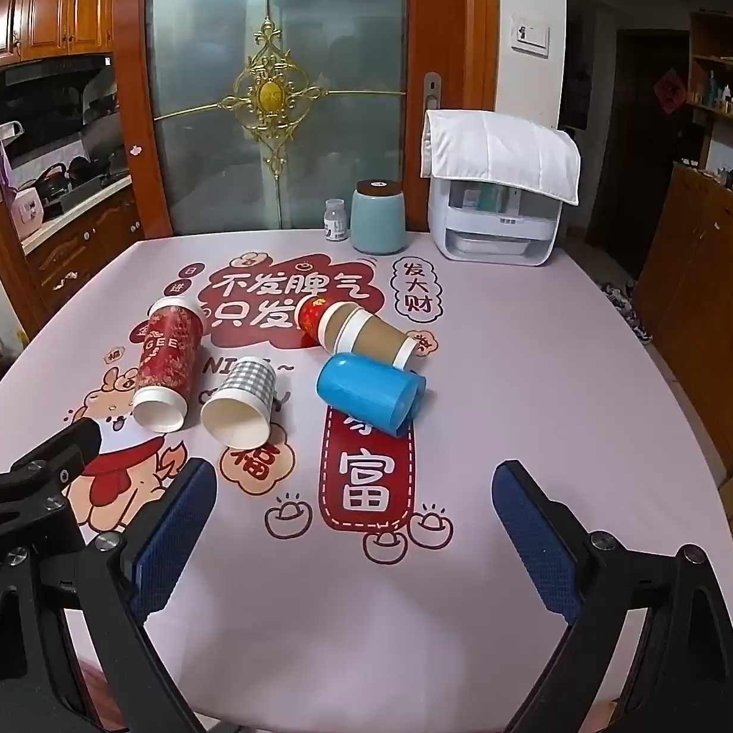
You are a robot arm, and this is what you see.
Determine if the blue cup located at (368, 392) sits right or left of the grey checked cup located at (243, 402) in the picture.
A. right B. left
A.
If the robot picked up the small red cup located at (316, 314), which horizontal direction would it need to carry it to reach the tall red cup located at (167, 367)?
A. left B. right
A.
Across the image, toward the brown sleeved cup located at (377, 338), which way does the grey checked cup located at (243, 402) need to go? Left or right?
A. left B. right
B.
